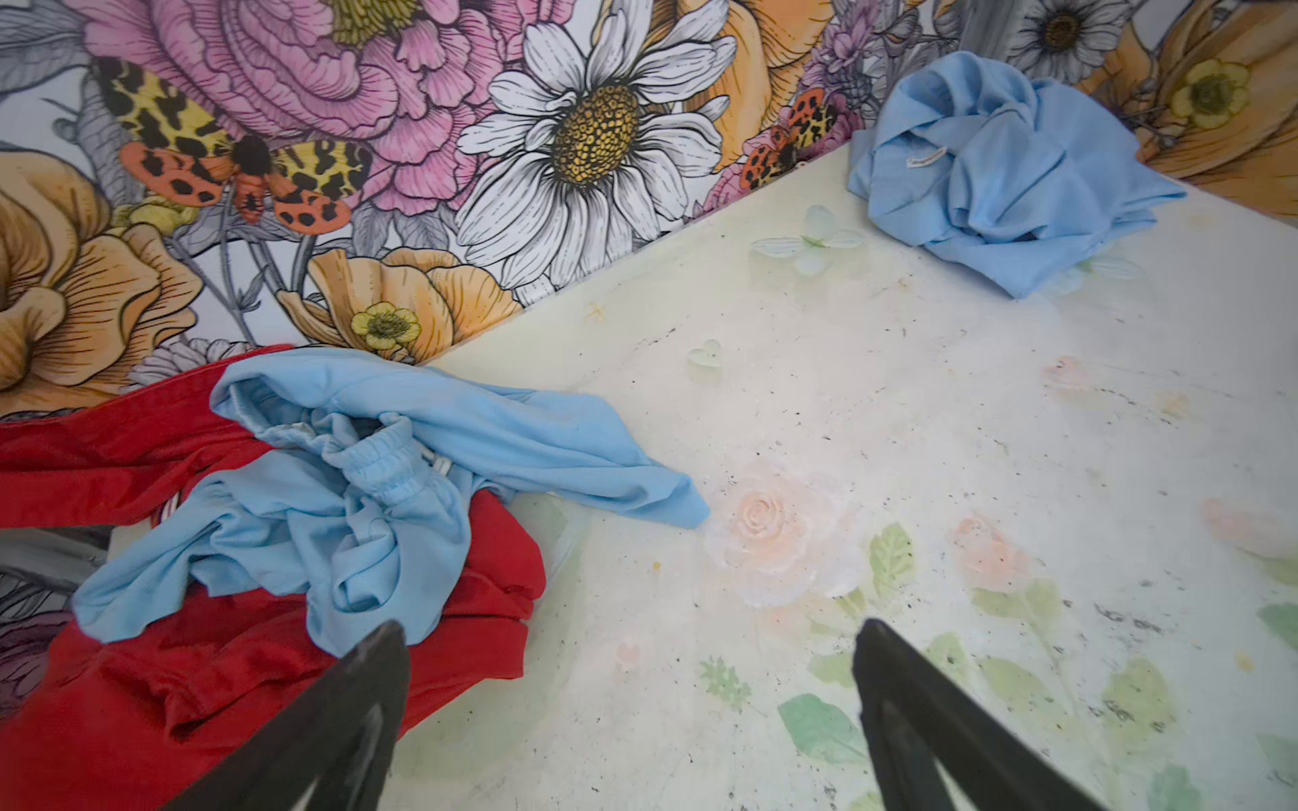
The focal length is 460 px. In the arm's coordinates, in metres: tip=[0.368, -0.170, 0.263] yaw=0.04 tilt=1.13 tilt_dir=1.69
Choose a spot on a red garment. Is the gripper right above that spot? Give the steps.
Red garment: pixel (140, 701)
Going straight down, the gripper lands at: (698, 730)
Error right in the image ≈ -0.269 m
Error up in the image ≈ 0.011 m
Image right, in the arm's axes = (cos(yaw), sin(yaw)) = (cos(0.04), sin(0.04)) = (0.999, 0.040)
Image up, in the arm's axes = (-sin(yaw), cos(yaw)) = (-0.040, 0.999)
Move = error right × image right + error up × image up = -0.269 × (0.999, 0.040) + 0.011 × (-0.040, 0.999) = (-0.269, 0.000) m
Target = tip + move = (0.368, -0.170) + (-0.269, 0.000) = (0.099, -0.170) m
Length of the move = √((-0.269)² + 0.000²) = 0.269 m
Lined up (within 0.02 m)? 0.269 ≥ 0.02, so no
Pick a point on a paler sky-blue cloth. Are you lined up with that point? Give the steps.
Paler sky-blue cloth: pixel (366, 518)
Going straight down, the gripper lands at: (698, 730)
Error right in the image ≈ -0.169 m
Error up in the image ≈ 0.089 m
Image right, in the arm's axes = (cos(yaw), sin(yaw)) = (cos(0.04), sin(0.04)) = (0.999, 0.040)
Image up, in the arm's axes = (-sin(yaw), cos(yaw)) = (-0.040, 0.999)
Move = error right × image right + error up × image up = -0.169 × (0.999, 0.040) + 0.089 × (-0.040, 0.999) = (-0.172, 0.082) m
Target = tip + move = (0.368, -0.170) + (-0.172, 0.082) = (0.196, -0.088) m
Length of the move = √((-0.172)² + 0.082²) = 0.191 m
Lined up (within 0.02 m)? 0.191 ≥ 0.02, so no
